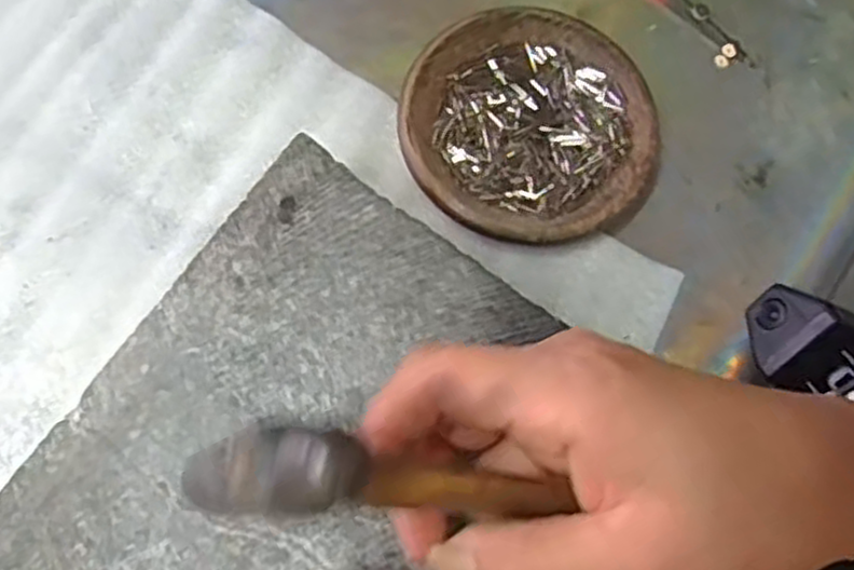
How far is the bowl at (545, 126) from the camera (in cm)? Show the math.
Endpoints: (397, 126), (659, 126)
True size ~ 11.7 cm
Size in pixels = 659 - 397 = 262 px
Focal length ~ 800 px
Depth = focal length * true size / size in pixels = 800 * 11.7 / 262 = 35.7 cm
